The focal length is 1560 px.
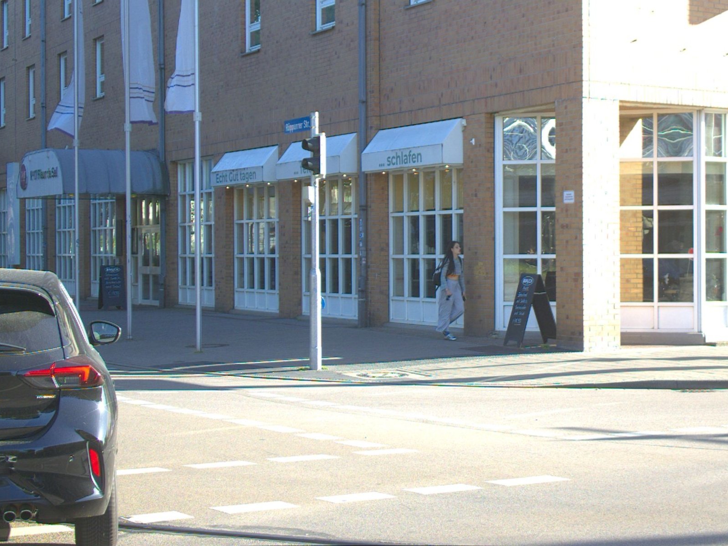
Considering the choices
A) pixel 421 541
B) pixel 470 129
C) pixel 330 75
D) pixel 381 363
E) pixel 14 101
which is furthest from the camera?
pixel 14 101

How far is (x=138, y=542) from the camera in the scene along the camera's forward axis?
8654mm

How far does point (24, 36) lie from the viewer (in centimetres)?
5501

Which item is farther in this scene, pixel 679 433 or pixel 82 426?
pixel 679 433

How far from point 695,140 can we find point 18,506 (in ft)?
66.0

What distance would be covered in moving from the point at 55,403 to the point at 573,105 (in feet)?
59.4

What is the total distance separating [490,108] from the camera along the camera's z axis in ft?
87.2

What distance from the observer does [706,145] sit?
2532 cm

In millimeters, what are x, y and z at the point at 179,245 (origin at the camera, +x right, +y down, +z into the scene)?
(-4799, -714, 40434)

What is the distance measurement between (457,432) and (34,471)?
774 cm

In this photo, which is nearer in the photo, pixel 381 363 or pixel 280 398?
pixel 280 398

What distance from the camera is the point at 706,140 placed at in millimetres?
25380

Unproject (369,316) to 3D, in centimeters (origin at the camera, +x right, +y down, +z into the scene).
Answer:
(11, 86, 3107)

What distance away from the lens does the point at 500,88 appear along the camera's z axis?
26265 millimetres

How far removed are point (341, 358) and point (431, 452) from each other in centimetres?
1156

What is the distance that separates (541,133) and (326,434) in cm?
1319

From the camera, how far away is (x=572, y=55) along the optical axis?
957 inches

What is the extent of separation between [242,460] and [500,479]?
7.26 ft

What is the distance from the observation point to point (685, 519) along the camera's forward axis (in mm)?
9182

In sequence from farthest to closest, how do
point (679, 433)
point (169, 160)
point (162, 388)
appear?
1. point (169, 160)
2. point (162, 388)
3. point (679, 433)

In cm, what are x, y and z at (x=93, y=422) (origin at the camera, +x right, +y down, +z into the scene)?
(-125, 69, 718)

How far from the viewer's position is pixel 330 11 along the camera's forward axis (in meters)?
32.3
